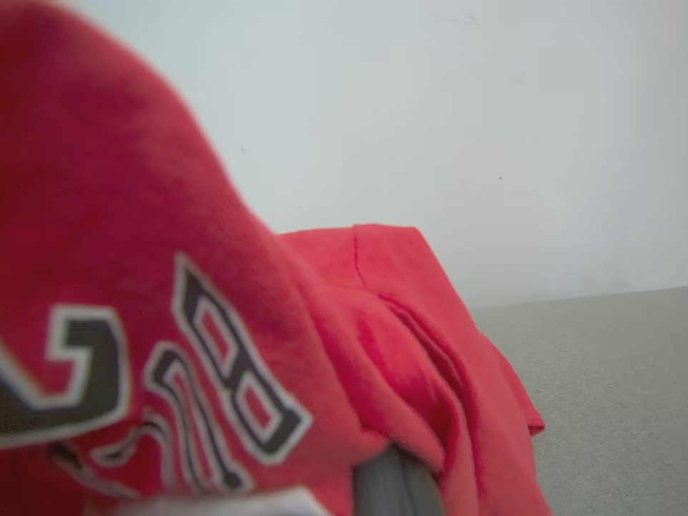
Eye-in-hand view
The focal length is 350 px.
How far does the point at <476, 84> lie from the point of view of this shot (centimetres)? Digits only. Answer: 69.8
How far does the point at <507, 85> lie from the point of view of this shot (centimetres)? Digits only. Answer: 71.1
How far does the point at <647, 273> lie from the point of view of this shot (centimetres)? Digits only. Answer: 94.4
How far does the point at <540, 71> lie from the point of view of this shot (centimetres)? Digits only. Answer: 71.5
